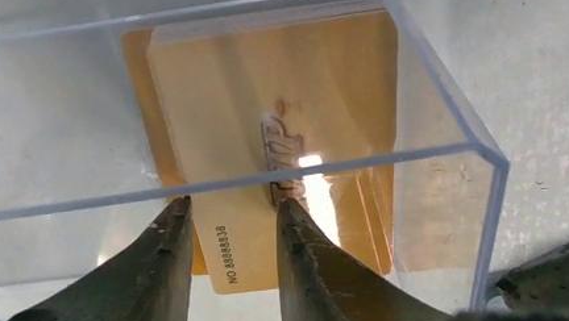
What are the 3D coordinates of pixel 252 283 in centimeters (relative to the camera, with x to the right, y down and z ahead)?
(-1.0, 3.6, 16.8)

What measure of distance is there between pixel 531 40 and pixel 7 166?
0.14 meters

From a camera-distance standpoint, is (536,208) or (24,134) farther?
(536,208)

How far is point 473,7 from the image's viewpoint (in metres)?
0.13

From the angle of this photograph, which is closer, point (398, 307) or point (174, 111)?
point (398, 307)

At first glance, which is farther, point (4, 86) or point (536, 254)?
point (536, 254)

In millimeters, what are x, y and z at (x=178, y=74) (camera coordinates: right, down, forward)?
(-24, -19, 123)

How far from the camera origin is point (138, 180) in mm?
159

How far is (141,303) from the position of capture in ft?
0.26

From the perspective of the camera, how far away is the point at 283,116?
13.2cm

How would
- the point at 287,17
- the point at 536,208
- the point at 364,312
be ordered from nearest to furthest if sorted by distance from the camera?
the point at 364,312
the point at 287,17
the point at 536,208

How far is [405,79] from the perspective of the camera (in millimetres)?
132

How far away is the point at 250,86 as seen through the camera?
0.13 m

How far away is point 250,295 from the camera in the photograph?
0.20m

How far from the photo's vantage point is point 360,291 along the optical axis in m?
0.09

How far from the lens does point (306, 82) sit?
12.7 cm

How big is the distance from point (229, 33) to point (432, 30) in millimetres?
50

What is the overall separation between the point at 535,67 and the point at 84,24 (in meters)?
0.11

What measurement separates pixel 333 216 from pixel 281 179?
0.02 m

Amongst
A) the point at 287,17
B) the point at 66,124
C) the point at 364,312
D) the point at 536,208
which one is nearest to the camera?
the point at 364,312

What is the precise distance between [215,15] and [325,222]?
6.3cm

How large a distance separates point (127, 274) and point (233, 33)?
2.18 inches

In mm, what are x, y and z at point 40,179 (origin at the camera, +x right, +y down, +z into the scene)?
(-69, 5, 155)
